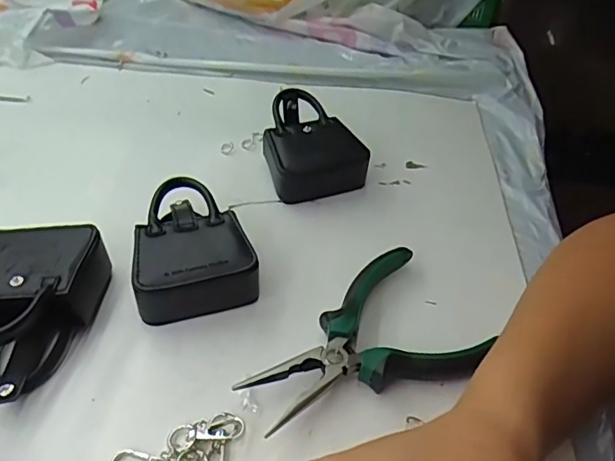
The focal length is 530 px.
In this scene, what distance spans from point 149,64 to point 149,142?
0.346 ft

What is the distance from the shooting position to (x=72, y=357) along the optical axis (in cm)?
31.4

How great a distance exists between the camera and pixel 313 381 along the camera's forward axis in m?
0.303

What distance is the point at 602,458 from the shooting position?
0.283 m

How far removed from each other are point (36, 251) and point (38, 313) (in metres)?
0.046

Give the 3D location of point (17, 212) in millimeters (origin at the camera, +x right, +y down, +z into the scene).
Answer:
(-321, -20, 579)

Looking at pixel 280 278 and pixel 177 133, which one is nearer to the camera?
pixel 280 278

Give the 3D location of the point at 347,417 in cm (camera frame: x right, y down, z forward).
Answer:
(2.2, 10.3, 29.0)

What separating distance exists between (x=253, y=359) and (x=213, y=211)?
107 millimetres

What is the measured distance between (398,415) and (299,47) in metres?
0.486

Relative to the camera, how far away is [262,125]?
48.6 centimetres

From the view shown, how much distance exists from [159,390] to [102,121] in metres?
0.330

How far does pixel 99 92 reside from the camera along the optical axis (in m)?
0.542

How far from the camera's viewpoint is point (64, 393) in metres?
0.296

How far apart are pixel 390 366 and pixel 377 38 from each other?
1.484ft

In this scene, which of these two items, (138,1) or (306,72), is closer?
(306,72)

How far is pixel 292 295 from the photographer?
353mm

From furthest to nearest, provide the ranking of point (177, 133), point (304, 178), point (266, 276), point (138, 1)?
1. point (138, 1)
2. point (177, 133)
3. point (304, 178)
4. point (266, 276)

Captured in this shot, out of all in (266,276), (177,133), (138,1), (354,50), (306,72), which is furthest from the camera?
(138,1)

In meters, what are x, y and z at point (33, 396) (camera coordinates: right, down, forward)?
(-0.153, 0.093, 0.293)

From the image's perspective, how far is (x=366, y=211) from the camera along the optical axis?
435mm

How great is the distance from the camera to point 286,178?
1.328 ft

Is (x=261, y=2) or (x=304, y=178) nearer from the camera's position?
(x=304, y=178)
